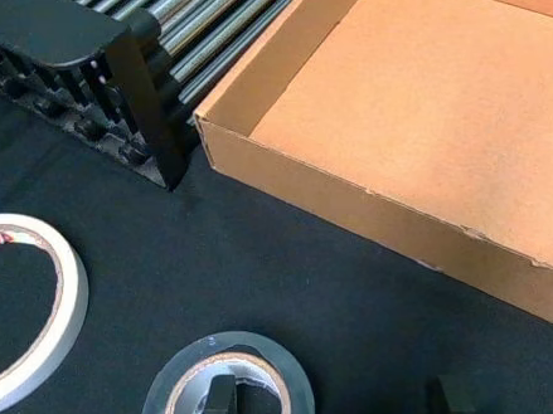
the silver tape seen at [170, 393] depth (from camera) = 0.183 m
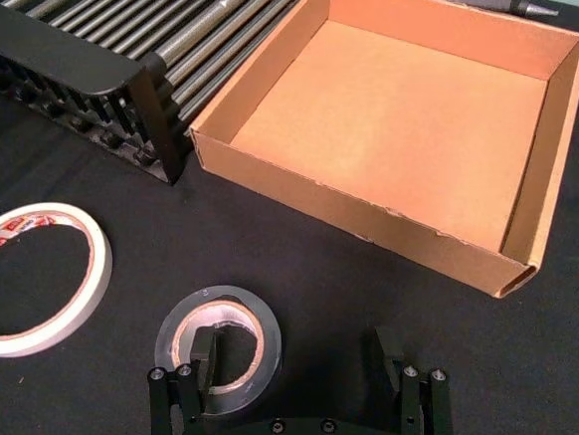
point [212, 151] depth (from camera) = 0.243 m
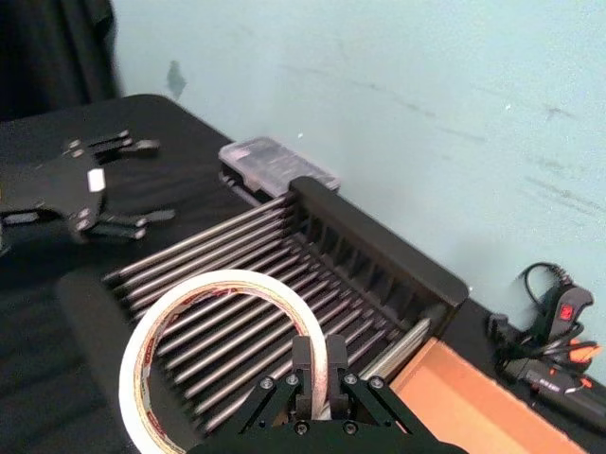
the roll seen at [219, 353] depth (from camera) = 0.332 m
